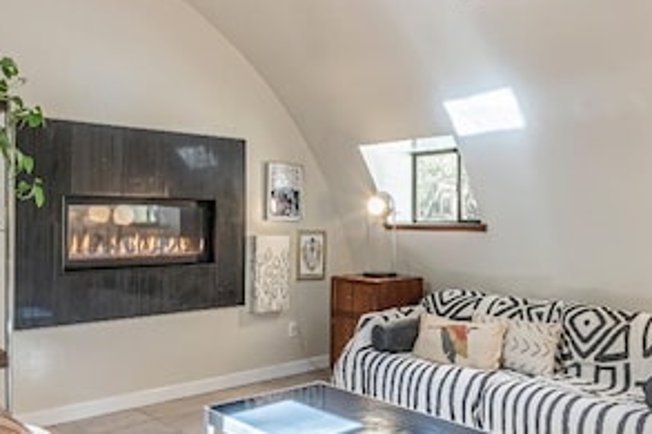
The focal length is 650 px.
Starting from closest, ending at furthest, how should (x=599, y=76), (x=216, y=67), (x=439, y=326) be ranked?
(x=599, y=76) → (x=439, y=326) → (x=216, y=67)

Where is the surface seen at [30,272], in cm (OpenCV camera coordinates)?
(-177, 34, 408)

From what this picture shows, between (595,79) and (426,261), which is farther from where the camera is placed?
(426,261)

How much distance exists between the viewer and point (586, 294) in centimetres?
416

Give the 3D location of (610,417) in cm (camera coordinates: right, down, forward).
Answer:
(132, 92, 288)

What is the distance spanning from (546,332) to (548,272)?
2.23 ft

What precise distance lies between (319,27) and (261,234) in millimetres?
1677

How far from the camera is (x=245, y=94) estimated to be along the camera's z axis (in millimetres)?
5059

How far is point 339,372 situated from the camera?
449cm

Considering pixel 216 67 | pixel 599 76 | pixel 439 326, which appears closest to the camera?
pixel 599 76

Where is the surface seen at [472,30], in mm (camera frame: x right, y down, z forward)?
(847, -1064, 3646)

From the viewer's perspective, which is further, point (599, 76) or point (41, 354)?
point (41, 354)

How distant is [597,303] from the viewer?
13.4 feet

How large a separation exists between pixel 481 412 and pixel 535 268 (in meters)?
1.38

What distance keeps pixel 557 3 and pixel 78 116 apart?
296cm

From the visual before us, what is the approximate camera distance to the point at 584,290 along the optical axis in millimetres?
4172

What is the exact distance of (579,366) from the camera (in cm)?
372

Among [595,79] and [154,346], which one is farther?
[154,346]

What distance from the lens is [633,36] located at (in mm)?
3143

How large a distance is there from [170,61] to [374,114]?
150cm

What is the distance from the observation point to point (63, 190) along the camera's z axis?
13.7ft

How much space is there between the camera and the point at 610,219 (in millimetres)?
3892

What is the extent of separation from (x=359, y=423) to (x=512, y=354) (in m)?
1.39
